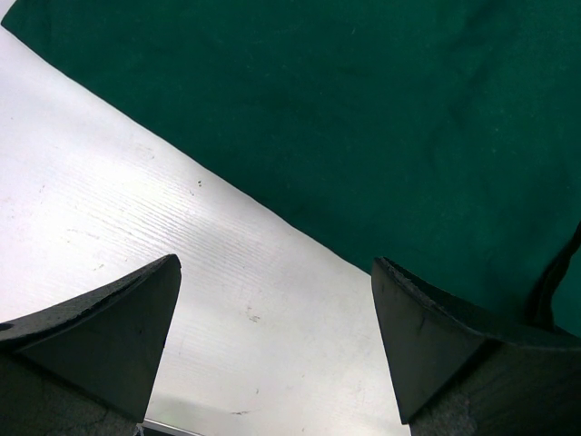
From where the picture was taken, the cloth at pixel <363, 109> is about 30cm away.
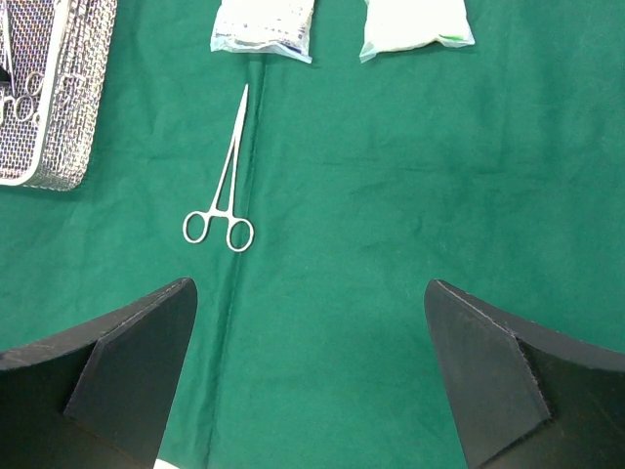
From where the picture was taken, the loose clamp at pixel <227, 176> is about 37cm away.
